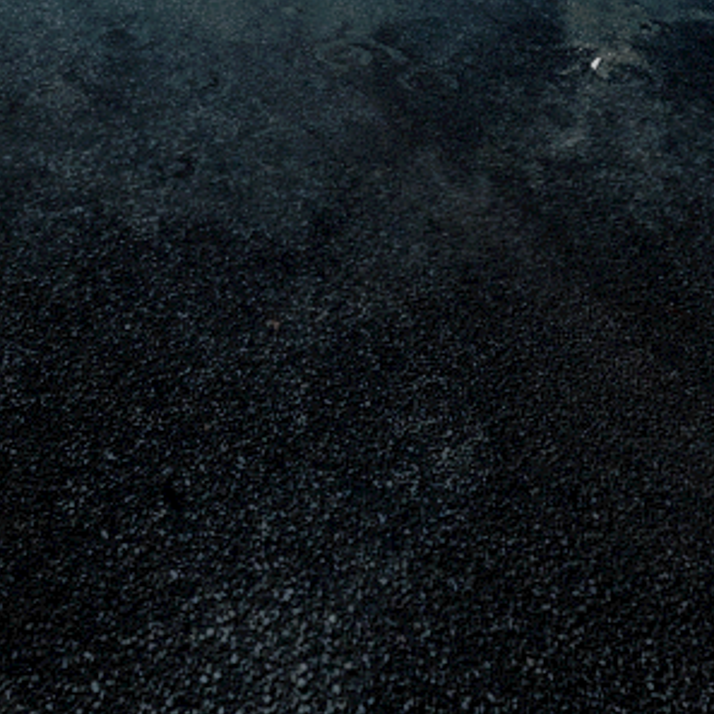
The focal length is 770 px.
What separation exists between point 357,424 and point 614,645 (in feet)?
2.10

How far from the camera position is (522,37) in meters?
3.25

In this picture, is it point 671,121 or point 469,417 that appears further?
point 671,121

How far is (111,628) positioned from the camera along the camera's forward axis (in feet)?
3.85

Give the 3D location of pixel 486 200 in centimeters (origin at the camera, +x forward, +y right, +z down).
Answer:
(229, 36, -42)

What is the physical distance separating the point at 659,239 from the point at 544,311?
51 centimetres

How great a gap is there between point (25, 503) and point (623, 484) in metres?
1.13

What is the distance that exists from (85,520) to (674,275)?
1.58m

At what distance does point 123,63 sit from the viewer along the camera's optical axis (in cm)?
281

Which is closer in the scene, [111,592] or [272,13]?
[111,592]

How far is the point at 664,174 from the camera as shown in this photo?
8.15ft

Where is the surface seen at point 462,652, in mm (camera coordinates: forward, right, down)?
(1196, 171, 484)

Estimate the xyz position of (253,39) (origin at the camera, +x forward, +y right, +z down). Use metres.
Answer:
(3.05, -0.39, -1.14)

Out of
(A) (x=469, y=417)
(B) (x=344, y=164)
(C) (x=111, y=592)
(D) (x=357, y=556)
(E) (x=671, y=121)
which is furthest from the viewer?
(E) (x=671, y=121)

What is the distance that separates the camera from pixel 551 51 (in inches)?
124

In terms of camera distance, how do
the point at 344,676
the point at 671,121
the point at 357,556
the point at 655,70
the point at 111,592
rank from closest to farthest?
1. the point at 344,676
2. the point at 111,592
3. the point at 357,556
4. the point at 671,121
5. the point at 655,70

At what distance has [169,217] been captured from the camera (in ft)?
6.89

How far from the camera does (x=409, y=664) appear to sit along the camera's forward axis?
1.17 m

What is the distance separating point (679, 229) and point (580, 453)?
0.97 m

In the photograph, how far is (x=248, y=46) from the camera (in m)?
2.99

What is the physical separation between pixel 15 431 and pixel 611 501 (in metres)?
1.17

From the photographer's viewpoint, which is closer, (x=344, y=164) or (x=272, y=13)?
(x=344, y=164)

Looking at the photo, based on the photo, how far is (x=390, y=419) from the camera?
5.22 ft
